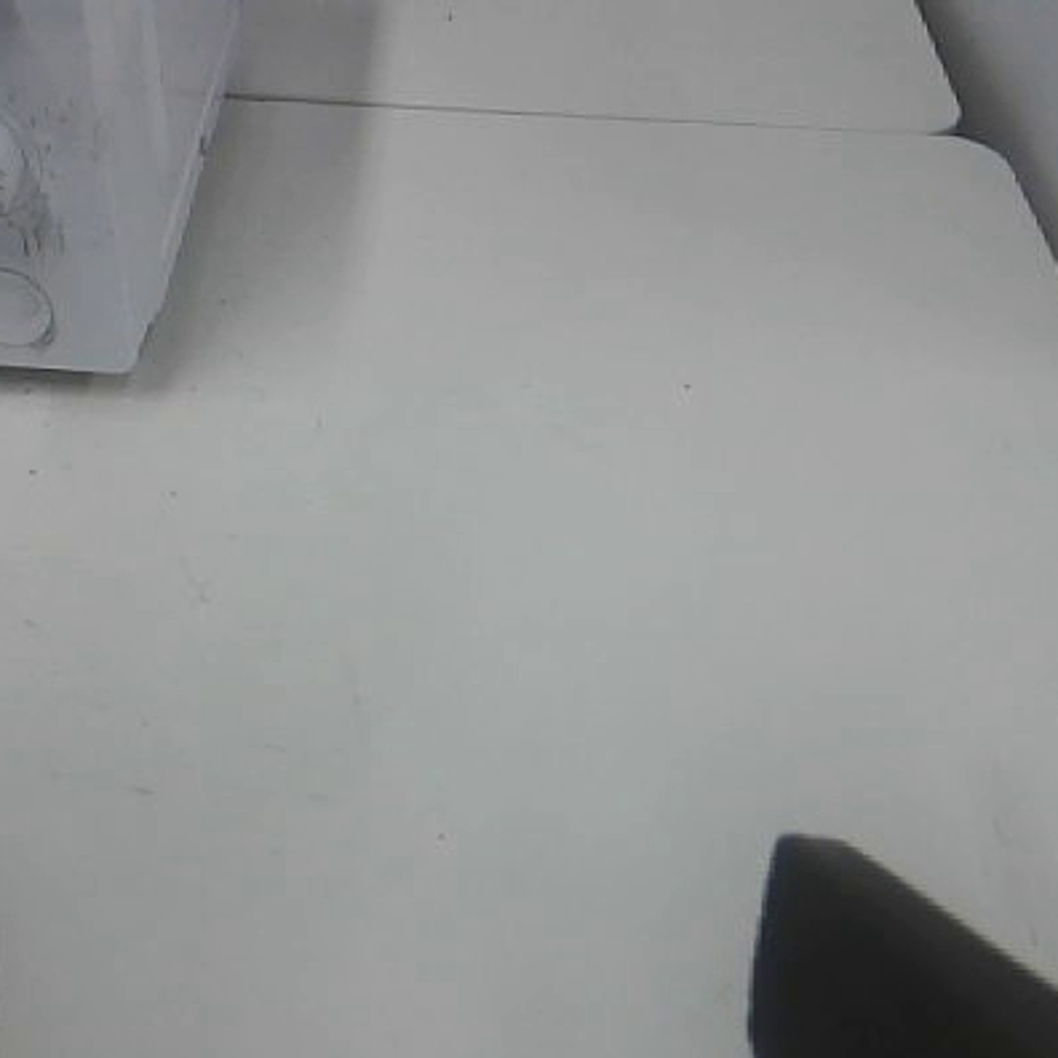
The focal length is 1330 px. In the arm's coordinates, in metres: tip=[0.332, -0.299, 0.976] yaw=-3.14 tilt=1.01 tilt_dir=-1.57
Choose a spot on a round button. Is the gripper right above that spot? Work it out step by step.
Round button: at (6, 308)
Going straight down, the gripper lands: below the image
Offset right in the image: about -0.126 m
Offset up in the image: about 0.345 m
Image right, in the arm's axes = (cos(yaw), sin(yaw)) = (cos(-3.14), sin(-3.14)) = (-1.000, -0.002)
Image up, in the arm's axes = (-sin(yaw), cos(yaw)) = (0.002, -1.000)
Move = offset right * image right + offset up * image up = -0.126 * (-1.000, -0.002) + 0.345 * (0.002, -1.000) = (0.127, -0.345) m
New position = tip + move = (0.332, -0.299) + (0.127, -0.345) = (0.459, -0.644) m
Distance to move = sqrt(0.127^2 + (-0.345)^2) = 0.368 m
Lined up (within 0.02 m)? 0.368 >= 0.02, so no
